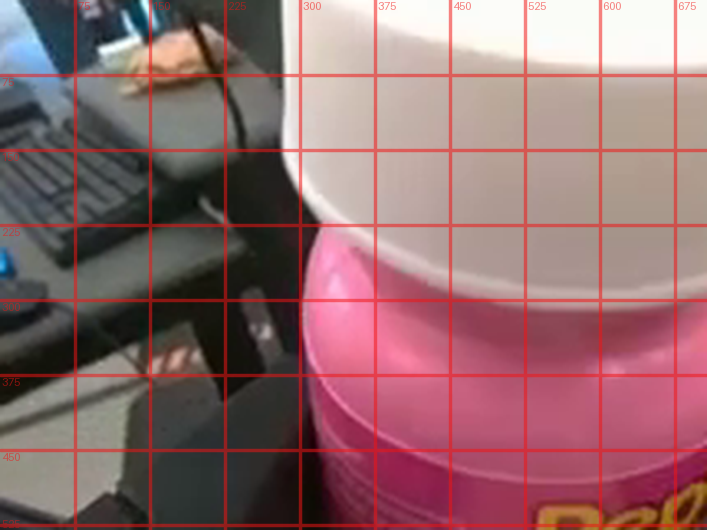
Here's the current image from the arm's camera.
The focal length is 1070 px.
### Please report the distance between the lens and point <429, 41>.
About 0.060 meters.

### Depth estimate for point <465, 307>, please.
About 0.073 meters.

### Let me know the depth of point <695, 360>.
About 0.075 meters.

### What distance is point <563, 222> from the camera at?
About 0.064 meters.

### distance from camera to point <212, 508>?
About 0.073 meters.

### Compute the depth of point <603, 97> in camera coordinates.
About 0.059 meters.

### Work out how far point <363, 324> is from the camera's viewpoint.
About 0.079 meters.

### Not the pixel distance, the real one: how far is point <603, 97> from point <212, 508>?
About 0.038 meters.

